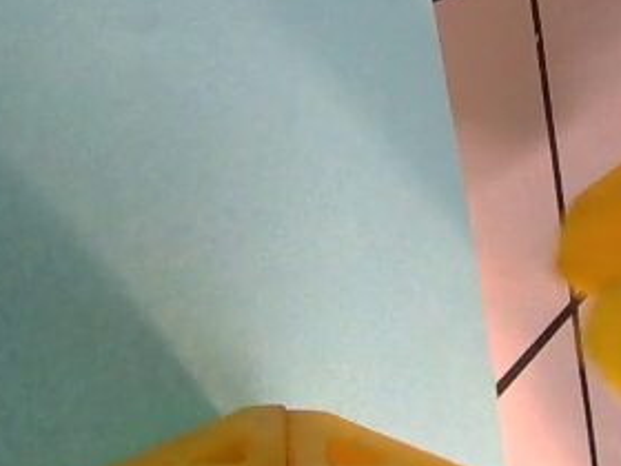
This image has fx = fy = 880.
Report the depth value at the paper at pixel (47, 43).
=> 11.7 cm
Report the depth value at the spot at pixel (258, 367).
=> 15.7 cm
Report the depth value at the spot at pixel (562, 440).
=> 25.9 cm
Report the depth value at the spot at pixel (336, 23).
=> 16.4 cm
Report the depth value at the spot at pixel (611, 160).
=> 27.2 cm
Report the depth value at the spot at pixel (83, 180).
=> 12.4 cm
